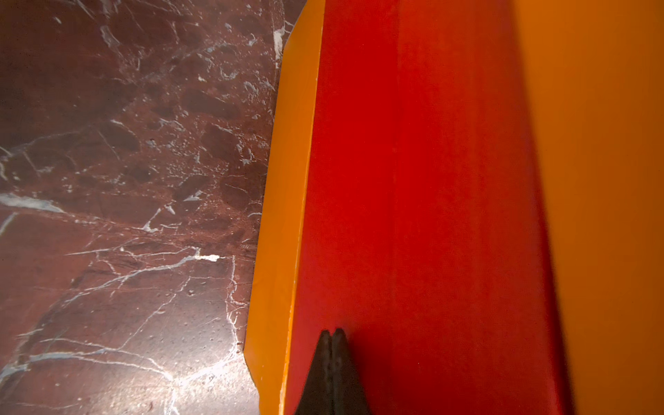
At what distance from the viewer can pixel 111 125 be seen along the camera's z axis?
0.646 ft

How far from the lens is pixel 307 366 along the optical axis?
0.110 m

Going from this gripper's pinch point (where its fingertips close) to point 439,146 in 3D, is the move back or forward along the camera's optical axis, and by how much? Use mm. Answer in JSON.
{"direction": "back", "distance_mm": 18}

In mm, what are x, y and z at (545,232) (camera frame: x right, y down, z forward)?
(52, 6, 56)

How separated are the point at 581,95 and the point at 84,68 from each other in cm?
30.6

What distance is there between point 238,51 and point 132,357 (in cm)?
29.1

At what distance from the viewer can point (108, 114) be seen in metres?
0.196

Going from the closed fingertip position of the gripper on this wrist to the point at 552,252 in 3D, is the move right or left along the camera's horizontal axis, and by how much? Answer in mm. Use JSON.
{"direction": "right", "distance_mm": 52}

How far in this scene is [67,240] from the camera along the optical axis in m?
0.179

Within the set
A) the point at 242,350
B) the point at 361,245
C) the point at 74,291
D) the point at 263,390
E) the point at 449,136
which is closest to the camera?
the point at 449,136

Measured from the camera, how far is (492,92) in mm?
67

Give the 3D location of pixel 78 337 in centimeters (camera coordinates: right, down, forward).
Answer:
(-19.4, 9.4, 17.8)

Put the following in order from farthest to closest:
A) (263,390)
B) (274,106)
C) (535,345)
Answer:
1. (274,106)
2. (263,390)
3. (535,345)

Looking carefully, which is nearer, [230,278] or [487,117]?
[487,117]

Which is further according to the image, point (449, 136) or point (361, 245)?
point (361, 245)

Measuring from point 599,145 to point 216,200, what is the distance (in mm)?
253

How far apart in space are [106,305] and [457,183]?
262mm

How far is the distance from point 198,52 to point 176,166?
11.3 cm

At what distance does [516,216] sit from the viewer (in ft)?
0.198

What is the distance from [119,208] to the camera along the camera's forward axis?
0.196m

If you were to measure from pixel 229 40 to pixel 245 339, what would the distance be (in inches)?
11.70

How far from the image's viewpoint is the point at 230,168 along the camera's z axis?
0.243 m

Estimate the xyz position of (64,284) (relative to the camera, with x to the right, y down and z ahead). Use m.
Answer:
(-0.203, 0.055, 0.176)

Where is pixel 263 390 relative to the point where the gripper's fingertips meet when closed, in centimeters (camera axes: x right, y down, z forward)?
(-4.4, 6.2, 5.6)

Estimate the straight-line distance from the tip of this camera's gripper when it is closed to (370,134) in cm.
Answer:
8.3

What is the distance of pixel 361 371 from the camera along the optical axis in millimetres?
87

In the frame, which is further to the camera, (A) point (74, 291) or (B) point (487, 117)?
(A) point (74, 291)
